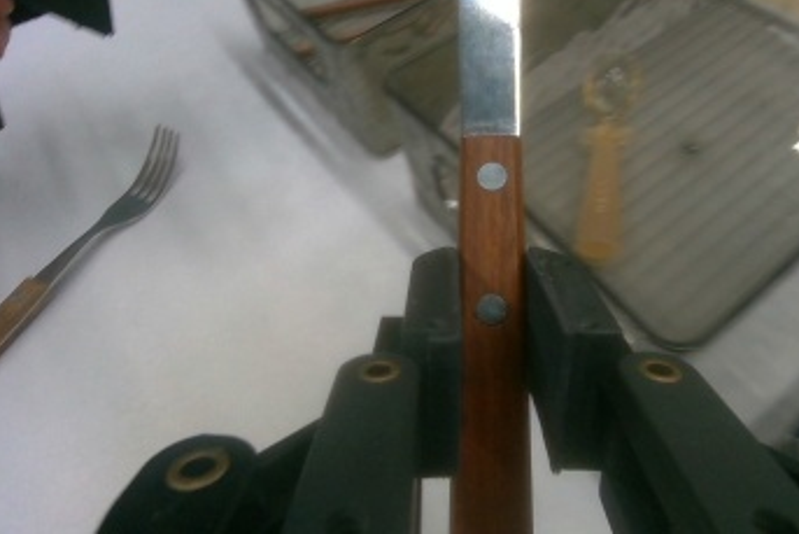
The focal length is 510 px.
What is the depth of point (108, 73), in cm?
35.3
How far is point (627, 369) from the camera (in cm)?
6.7
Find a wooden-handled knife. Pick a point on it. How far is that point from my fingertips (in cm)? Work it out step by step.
Where the fingertips would meet: pixel (486, 284), depth ≈ 11.2 cm
Wooden-handled knife: pixel (490, 493), depth ≈ 8.0 cm
Ahead = object depth - fingertip depth = 8.0 - 11.2 = -3.2 cm
Right of the fingertips ≈ -0.2 cm
Down from the fingertips ≈ 3.1 cm
Total distance = √(ahead² + right² + down²) = √((-3.2)² + (-0.2)² + 3.1²) = 4.5 cm
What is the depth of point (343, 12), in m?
0.35
